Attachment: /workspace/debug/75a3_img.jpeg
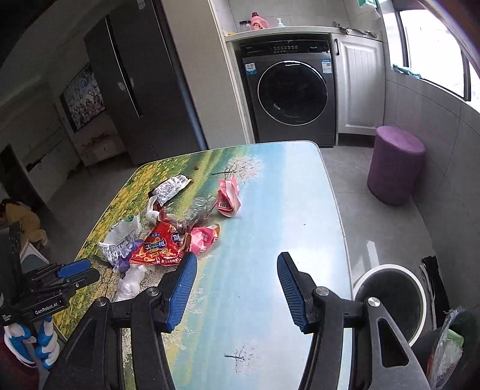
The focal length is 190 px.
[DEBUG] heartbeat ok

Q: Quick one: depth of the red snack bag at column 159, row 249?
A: 25.8 centimeters.
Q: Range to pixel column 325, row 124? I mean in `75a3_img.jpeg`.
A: 111.6 centimeters.
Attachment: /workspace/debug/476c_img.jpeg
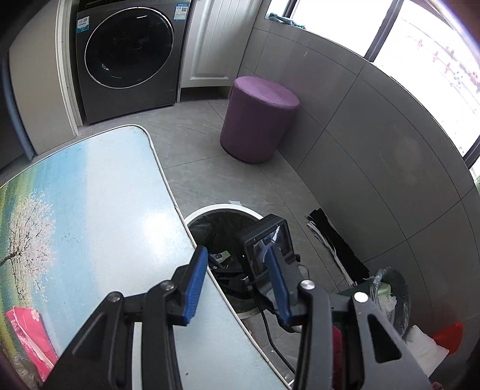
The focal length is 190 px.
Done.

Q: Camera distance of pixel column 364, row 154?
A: 58.2 centimeters.
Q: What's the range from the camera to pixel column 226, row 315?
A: 12.4 centimeters.
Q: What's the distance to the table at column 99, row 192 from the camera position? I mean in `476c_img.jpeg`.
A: 14.7 centimeters.
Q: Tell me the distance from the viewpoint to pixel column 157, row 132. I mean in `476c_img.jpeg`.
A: 86.2 centimeters.
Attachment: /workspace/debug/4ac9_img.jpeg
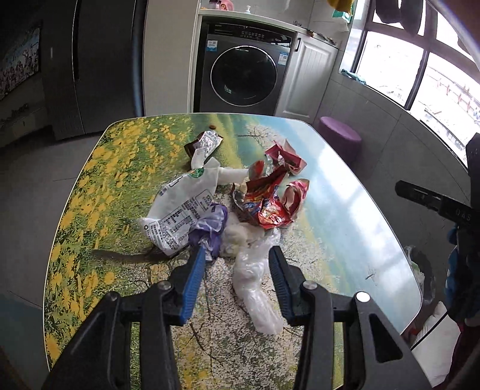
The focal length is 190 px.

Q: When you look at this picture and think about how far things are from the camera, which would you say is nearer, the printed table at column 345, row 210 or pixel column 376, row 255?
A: Pixel column 376, row 255.
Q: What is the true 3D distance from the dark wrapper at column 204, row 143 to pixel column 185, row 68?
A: 101.6 centimeters.
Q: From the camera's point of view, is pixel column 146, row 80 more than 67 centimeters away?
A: Yes.
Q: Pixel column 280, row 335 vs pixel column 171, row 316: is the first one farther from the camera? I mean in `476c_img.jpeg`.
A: Yes.
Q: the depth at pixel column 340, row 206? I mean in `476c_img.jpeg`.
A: 76.2 centimeters.
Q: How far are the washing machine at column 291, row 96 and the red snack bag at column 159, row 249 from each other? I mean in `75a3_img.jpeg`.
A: 122.3 centimeters.
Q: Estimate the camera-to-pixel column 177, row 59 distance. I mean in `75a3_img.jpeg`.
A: 92.9 centimeters.
